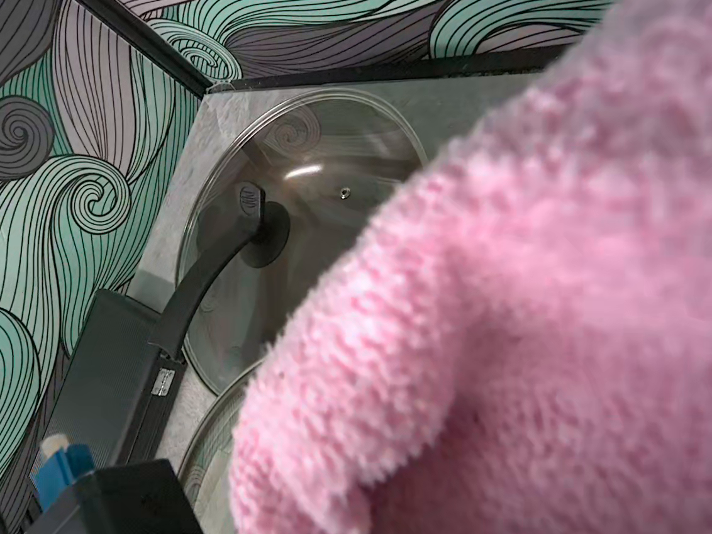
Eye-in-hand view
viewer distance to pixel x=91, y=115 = 0.622 metres
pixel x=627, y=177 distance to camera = 0.052 metres
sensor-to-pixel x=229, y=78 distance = 0.730 metres
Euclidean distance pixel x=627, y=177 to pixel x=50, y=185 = 0.747 metres
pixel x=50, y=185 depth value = 0.588 metres
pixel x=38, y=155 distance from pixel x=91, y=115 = 0.105 metres
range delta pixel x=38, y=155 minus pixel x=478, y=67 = 0.083 metres
